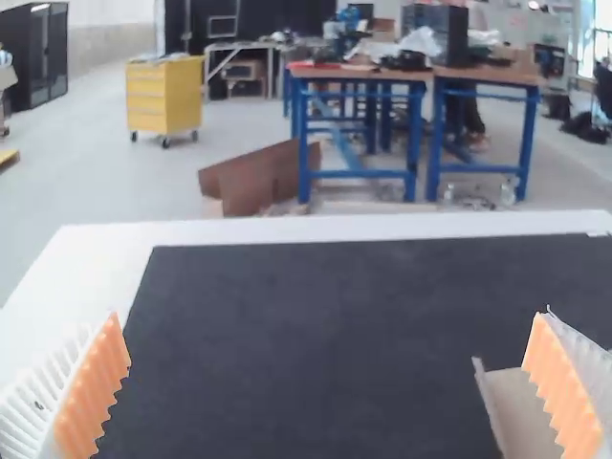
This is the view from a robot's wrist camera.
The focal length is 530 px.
> Does the spot at pixel column 274, row 161 or the spot at pixel column 596, row 223 sit farther from the camera?
A) the spot at pixel column 274, row 161
B) the spot at pixel column 596, row 223
A) the spot at pixel column 274, row 161
> Does the spot at pixel column 312, row 375 or the spot at pixel column 271, row 54 sit farther from the camera?
A) the spot at pixel column 271, row 54
B) the spot at pixel column 312, row 375
A) the spot at pixel column 271, row 54
> Does the spot at pixel column 230, row 295 or the spot at pixel column 358, row 136 sit farther from the camera?
A) the spot at pixel column 358, row 136
B) the spot at pixel column 230, row 295
A) the spot at pixel column 358, row 136
> What's the camera depth reading for the spot at pixel column 533, row 101?
A) 2.26m
B) 4.71m
C) 3.27m
D) 1.57m
C) 3.27m
> How far apart, point to point, are the spot at pixel column 274, row 161 and the spot at pixel column 596, row 223?
A) 4.48m
B) 2.35m
B) 2.35m
> What's the spatial distance between the spot at pixel column 533, row 101 and the spot at pixel column 230, row 295?
A) 3.08m
B) 4.70m
A) 3.08m
